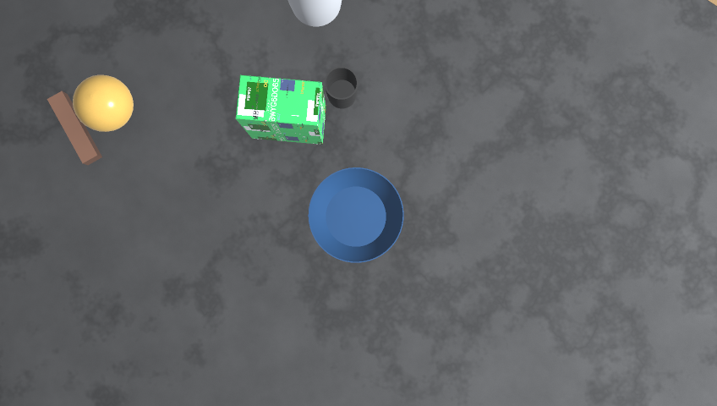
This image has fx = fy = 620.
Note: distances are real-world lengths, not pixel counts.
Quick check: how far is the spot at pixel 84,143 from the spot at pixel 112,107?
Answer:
2.4 inches.
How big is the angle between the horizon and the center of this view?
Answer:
85°.
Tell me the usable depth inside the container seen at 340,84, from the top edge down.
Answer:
1.5 inches.
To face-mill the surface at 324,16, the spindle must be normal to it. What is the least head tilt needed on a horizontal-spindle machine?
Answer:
3°.
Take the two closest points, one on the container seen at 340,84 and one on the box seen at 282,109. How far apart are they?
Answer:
0.2 inches.
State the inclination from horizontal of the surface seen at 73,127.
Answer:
0°.
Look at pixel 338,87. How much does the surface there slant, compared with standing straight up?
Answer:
90°.
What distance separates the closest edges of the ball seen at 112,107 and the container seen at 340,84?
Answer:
7.7 inches.
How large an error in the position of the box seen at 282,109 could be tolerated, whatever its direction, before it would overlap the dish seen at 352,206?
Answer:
1.4 inches.
